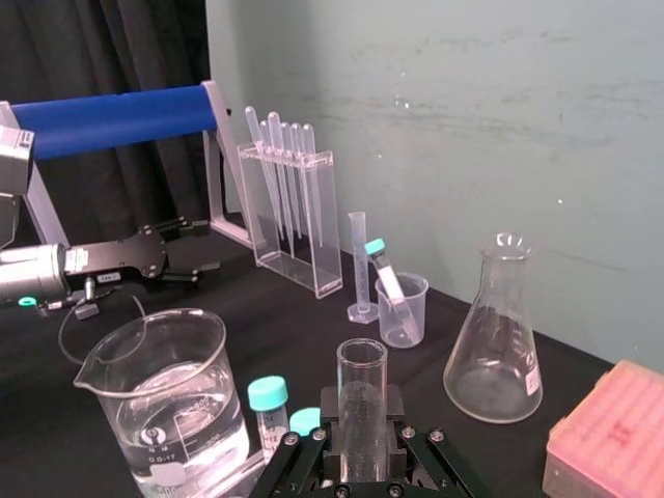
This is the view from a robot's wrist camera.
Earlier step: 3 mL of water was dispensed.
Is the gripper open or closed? The gripper is closed around a clear glass tube.
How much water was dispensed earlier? 3 mL
Along the viewing direction, how far away is the surface at (50, 110)? Roughly 51.1cm
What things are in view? Beaker, flask, pipettes in a rack, capped tubes, graduated cylinder, plastic cup, pink-lidded box, robot arm
From the camera, how far is the surface at (388, 210)? Roughly 93.8cm
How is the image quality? Fairly clear, slightly soft, evenly lit
What's the distance from my viewpoint to the tube at (362, 398)? Roughly 14.2cm
